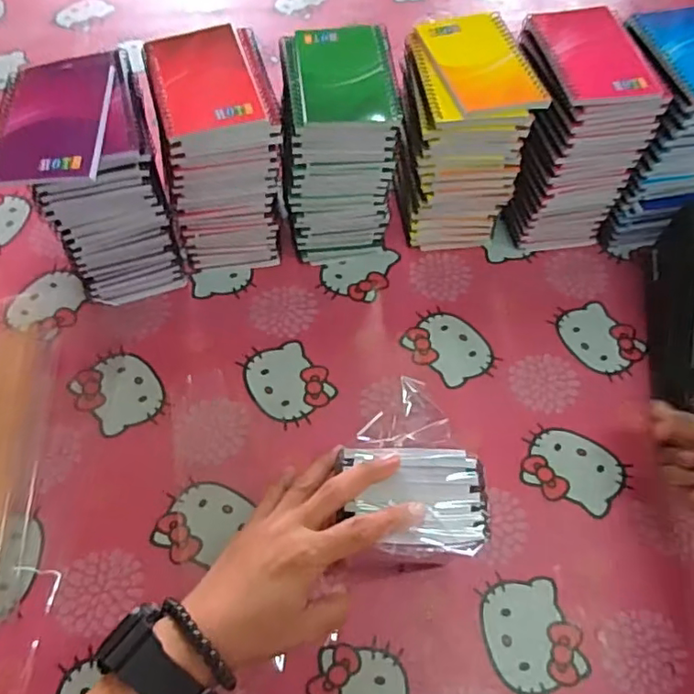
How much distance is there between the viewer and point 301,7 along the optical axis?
2.826 feet

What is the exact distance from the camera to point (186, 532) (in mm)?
471

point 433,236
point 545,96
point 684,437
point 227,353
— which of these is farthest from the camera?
point 433,236

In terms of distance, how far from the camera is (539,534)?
48.1cm

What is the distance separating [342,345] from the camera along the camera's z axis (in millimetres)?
568

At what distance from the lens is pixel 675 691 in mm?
426

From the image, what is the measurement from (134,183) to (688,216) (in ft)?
1.673

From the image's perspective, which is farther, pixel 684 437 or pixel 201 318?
pixel 201 318

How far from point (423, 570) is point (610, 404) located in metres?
0.240

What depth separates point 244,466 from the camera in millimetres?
508

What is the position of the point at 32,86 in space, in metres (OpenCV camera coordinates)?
(-0.261, -0.217, 0.475)

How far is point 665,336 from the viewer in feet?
1.806

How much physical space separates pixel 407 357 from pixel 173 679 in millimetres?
346

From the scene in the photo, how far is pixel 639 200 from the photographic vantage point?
0.587 meters

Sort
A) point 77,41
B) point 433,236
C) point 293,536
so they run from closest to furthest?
point 293,536 → point 433,236 → point 77,41

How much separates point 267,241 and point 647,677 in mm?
495

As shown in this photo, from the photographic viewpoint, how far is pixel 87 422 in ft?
1.707

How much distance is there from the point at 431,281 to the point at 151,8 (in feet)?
2.034

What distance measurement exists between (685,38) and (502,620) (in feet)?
1.782

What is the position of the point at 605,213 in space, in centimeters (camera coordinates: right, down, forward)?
(27.5, -14.3, 60.7)

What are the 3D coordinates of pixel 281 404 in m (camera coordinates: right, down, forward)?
(-0.061, 0.054, 0.534)

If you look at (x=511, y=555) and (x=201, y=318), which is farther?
(x=201, y=318)
